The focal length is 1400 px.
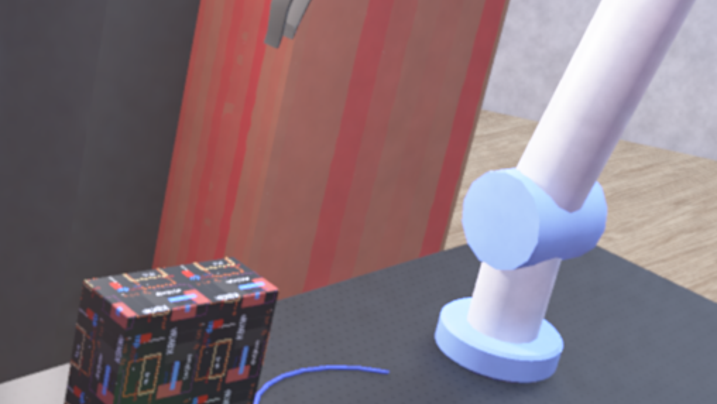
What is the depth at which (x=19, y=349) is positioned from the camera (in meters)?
2.37

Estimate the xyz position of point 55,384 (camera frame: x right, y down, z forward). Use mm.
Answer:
(-289, 174, 1324)

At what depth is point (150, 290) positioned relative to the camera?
3.522ft

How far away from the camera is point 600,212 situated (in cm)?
153.3

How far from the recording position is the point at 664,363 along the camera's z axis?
167.5 cm

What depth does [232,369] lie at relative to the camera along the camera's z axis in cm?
112.8

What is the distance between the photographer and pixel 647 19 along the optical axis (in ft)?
4.51

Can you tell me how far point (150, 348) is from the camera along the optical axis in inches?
41.50

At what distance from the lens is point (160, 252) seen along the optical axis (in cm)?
240.6
